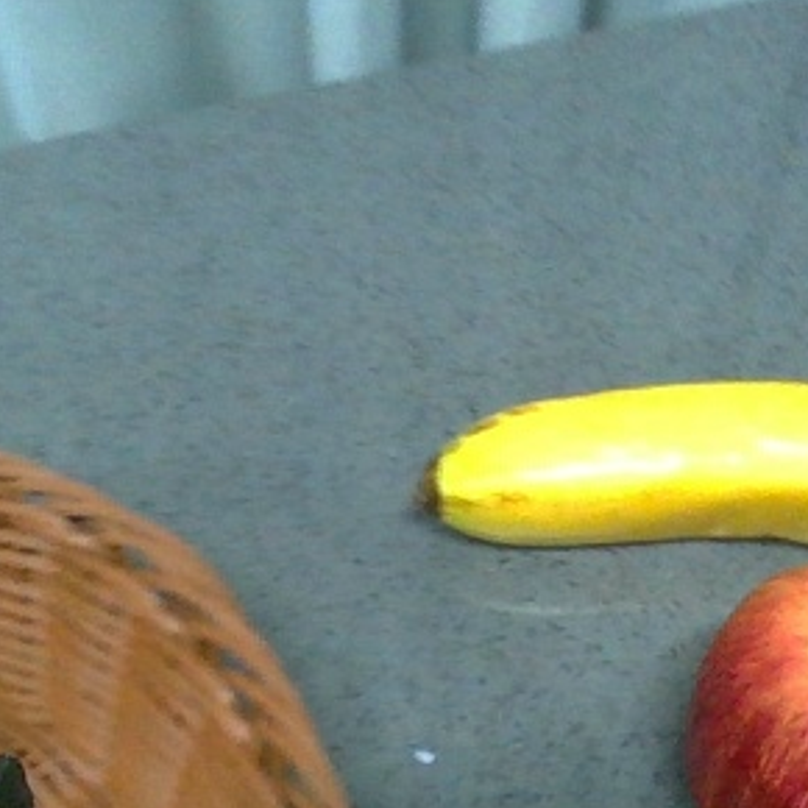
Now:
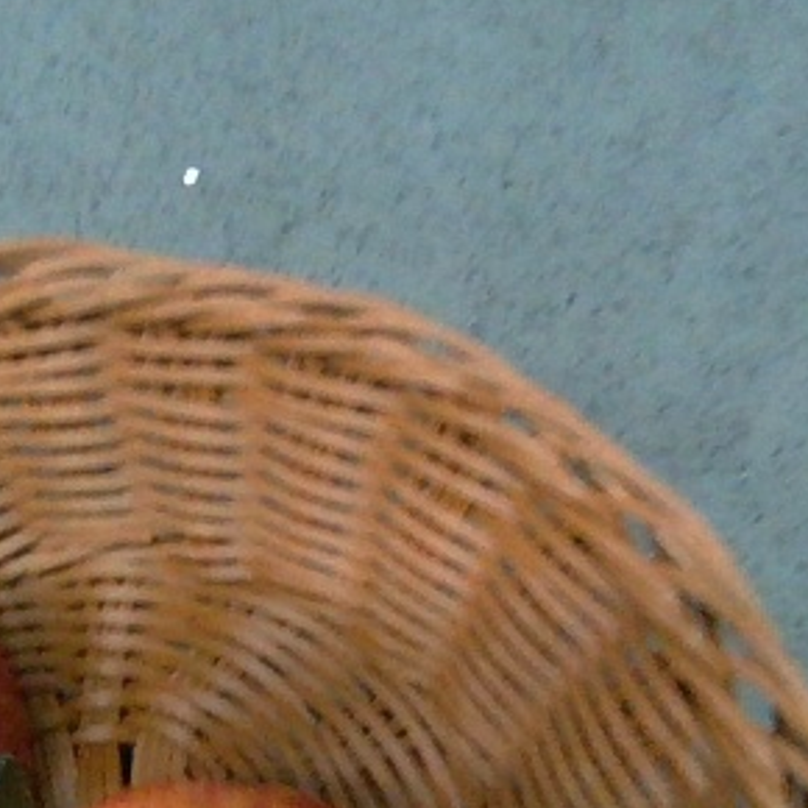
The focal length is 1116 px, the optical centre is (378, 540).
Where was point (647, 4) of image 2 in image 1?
[202, 157]
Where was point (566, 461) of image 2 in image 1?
[72, 519]
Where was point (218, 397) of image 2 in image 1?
out of view
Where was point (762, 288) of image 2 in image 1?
[310, 356]
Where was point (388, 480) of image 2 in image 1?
out of view
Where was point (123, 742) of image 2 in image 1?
out of view
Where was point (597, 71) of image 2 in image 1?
[165, 218]
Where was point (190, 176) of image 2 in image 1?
out of view
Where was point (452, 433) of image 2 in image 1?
out of view
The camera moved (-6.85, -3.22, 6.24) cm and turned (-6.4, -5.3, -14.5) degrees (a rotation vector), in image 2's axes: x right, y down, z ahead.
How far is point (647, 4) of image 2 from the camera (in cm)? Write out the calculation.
In image 1: (202, 157)
Lens distortion: small
With the camera's turn undone = (202, 157) rotated by (6.4, 5.3, 14.5) degrees = (421, -5)
Parallax in x = 421 - 647 = -226 px
Pixels from centre = 421 - 378 = 43 px
Depth = (focal length · move right - pixels from centre · move ahead) / parallax = (1116 · (-6.85) - 43 · 6.24) / (-226) = (-7644.6 - 268.32) / (-226) = -7912.92 / (-226) = 35.0 cm
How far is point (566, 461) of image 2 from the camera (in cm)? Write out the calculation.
In image 1: (72, 519)
Lens distortion: small
With the camera's turn undone = (72, 519) rotated by (6.4, 5.3, 14.5) degrees = (207, 334)
Parallax in x = 207 - 566 = -359 px
Pixels from centre = 207 - 378 = -171 px
Depth = (focal length · move right - pixels from centre · move ahead) / parallax = (1116 · (-6.85) - (-171) · 6.24) / (-359) = (-7644.6 - (-1067.04)) / (-359) = -6577.56 / (-359) = 18.3 cm
